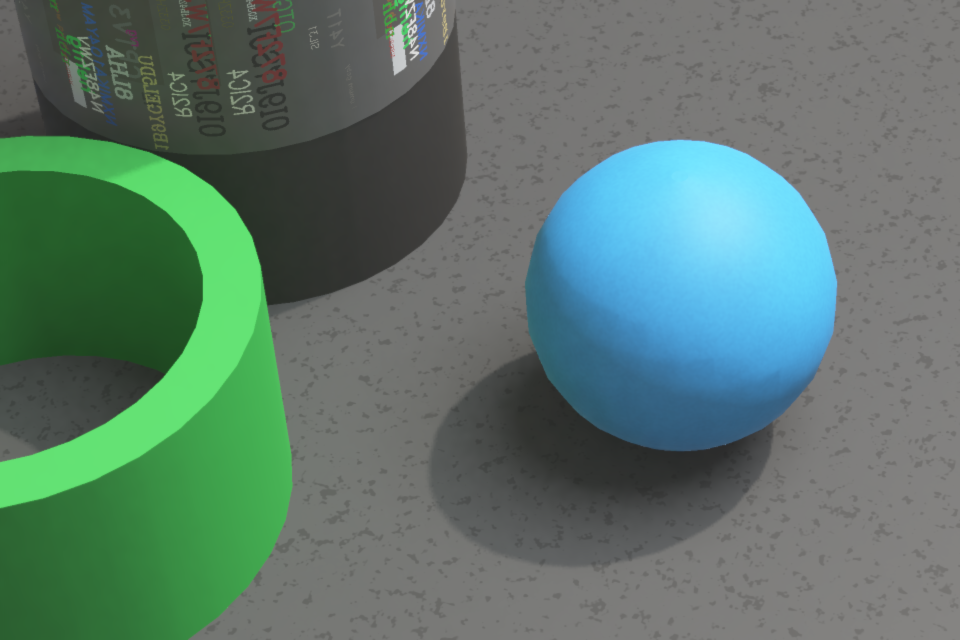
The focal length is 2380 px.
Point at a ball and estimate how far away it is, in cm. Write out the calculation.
Pixel: (680, 295)
Edges: (571, 185), (790, 405)
Span in pixels = √((790 − 571)² + (405 − 185)²) = 310 px
True span ≈ 5.6 cm
Depth = focal length × true span ÷ span in pixels = 2380 × 5.6 ÷ 310 = 43.0 cm
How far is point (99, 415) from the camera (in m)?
0.463
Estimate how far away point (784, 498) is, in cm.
43.6
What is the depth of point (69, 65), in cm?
45.4
